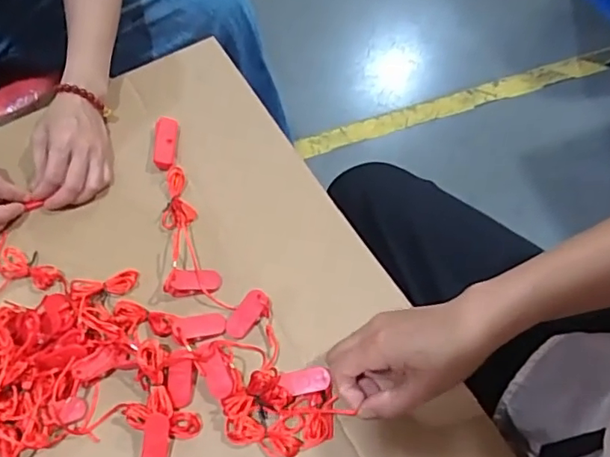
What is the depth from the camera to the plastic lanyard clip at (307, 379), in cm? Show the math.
Edges: (281, 386), (330, 375)
Physical span across the line of sight ≈ 4.3 cm
Span in the image = √((330 - 281)² + (386 - 375)²) = 50 px
Focal length ≈ 540 px
Distance = focal length · physical span / span in the image = 540 · 4.3 / 50 = 46.4 cm
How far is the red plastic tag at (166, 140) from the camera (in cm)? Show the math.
Edges: (168, 117), (163, 170)
Physical span across the line of sight ≈ 5.6 cm
Span in the image = √((168 - 163)² + (170 - 117)²) = 53 px
Distance = focal length · physical span / span in the image = 540 · 5.6 / 53 = 57.1 cm
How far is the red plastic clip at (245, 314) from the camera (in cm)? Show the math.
Edges: (225, 333), (268, 298)
Physical span across the line of sight ≈ 5.0 cm
Span in the image = √((268 - 225)² + (333 - 298)²) = 55 px
Distance = focal length · physical span / span in the image = 540 · 5.0 / 55 = 49.1 cm
